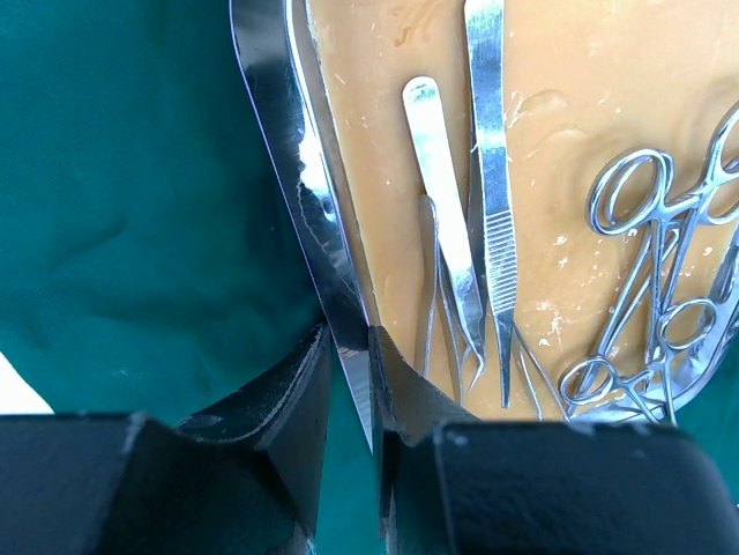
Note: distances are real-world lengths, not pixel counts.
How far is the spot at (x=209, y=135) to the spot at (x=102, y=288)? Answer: 5.8 cm
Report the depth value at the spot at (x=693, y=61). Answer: 14.1 cm
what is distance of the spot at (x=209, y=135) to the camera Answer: 12.1 cm
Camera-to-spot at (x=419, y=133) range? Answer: 12.7 cm
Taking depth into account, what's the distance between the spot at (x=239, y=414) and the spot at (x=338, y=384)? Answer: 9.9 cm
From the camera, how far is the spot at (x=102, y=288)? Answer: 13.7 cm
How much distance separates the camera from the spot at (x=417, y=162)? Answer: 13.2 cm
